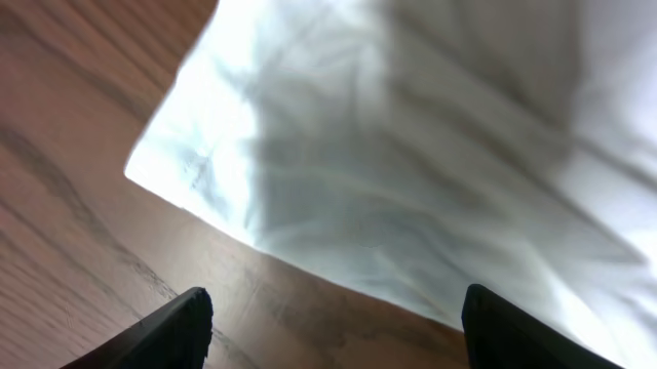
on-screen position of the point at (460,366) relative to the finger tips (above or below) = below
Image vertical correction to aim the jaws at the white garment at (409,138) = up
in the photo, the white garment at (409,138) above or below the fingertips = above
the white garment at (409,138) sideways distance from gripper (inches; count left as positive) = -1.4
